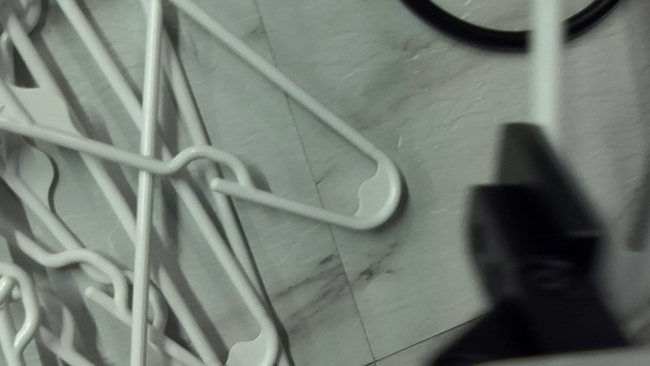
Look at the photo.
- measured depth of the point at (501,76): 0.376 meters
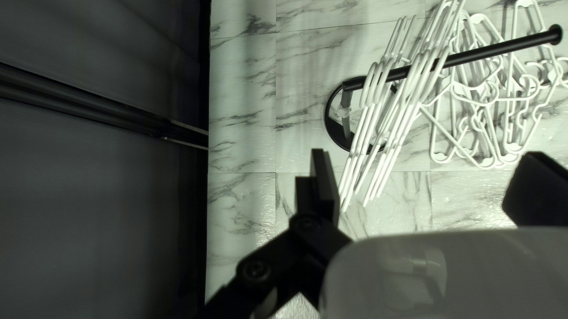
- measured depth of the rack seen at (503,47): 0.307 meters
